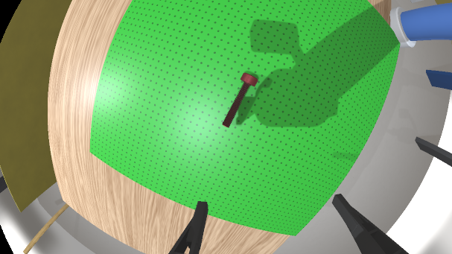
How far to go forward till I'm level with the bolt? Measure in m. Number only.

0.106

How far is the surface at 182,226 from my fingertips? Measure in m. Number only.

0.244

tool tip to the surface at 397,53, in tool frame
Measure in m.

right by 0.287, up by 0.171 and forward by 0.133

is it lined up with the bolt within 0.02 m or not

no

